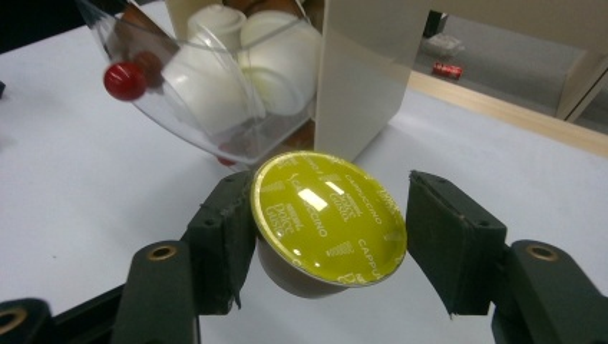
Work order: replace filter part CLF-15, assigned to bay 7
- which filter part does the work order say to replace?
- CLF-15
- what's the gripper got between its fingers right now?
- a coffee capsule
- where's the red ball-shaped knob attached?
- on the clear plastic bin
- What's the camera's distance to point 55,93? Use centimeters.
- I'd estimate 36.6 centimetres.
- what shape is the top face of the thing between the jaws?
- round
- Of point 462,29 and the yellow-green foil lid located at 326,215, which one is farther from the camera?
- Point 462,29 lies farther out.
